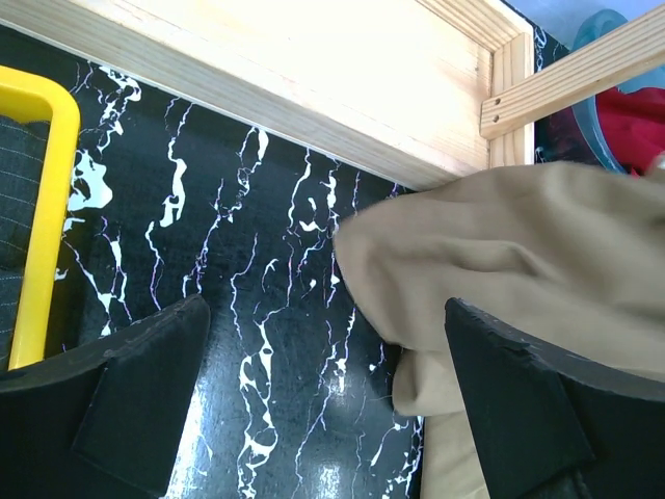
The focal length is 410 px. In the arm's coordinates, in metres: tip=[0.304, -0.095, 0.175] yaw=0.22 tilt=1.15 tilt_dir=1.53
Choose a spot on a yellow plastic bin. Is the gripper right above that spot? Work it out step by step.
Yellow plastic bin: at (31, 98)
Going straight down, the gripper lands at: (214, 322)
Offset right in the image ≈ -0.116 m
Offset up in the image ≈ 0.106 m
Image right, in the arm's axes = (cos(yaw), sin(yaw)) = (cos(0.22), sin(0.22)) = (0.976, 0.218)
Image up, in the arm's axes = (-sin(yaw), cos(yaw)) = (-0.218, 0.976)
Move = offset right · image right + offset up · image up = -0.116 · (0.976, 0.218) + 0.106 · (-0.218, 0.976) = (-0.136, 0.078) m
New position = tip + move = (0.304, -0.095) + (-0.136, 0.078) = (0.168, -0.017) m
Distance to move = √((-0.136)² + 0.078²) = 0.157 m
Lined up (within 0.02 m)? 0.157 ≥ 0.02, so no
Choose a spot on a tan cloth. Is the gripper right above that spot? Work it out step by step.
Tan cloth: at (553, 246)
Going straight down, the gripper lands at: (214, 322)
Offset right in the image ≈ 0.221 m
Offset up in the image ≈ 0.059 m
Image right, in the arm's axes = (cos(yaw), sin(yaw)) = (cos(0.22), sin(0.22)) = (0.976, 0.218)
Image up, in the arm's axes = (-sin(yaw), cos(yaw)) = (-0.218, 0.976)
Move = offset right · image right + offset up · image up = 0.221 · (0.976, 0.218) + 0.059 · (-0.218, 0.976) = (0.203, 0.106) m
New position = tip + move = (0.304, -0.095) + (0.203, 0.106) = (0.507, 0.011) m
Distance to move = √(0.203² + 0.106²) = 0.229 m
Lined up (within 0.02 m)? 0.229 ≥ 0.02, so no
